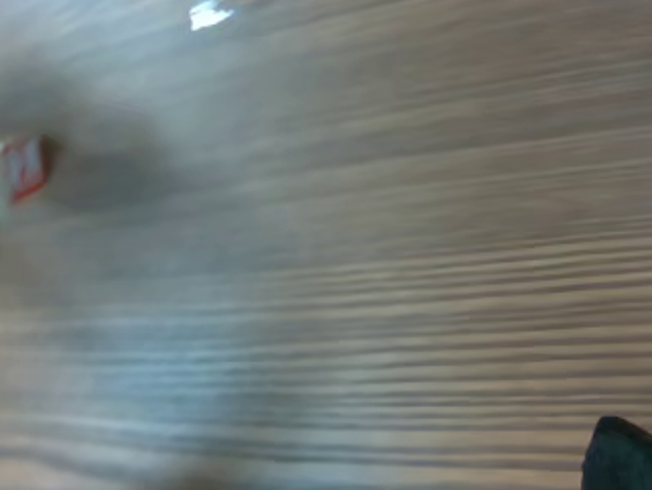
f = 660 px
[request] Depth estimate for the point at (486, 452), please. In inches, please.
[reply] 13
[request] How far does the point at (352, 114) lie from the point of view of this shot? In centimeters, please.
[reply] 28
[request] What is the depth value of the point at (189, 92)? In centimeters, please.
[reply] 30
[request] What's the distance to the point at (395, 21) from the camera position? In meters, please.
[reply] 0.26
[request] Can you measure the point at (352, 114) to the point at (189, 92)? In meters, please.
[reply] 0.08
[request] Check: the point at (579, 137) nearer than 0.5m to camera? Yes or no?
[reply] Yes.
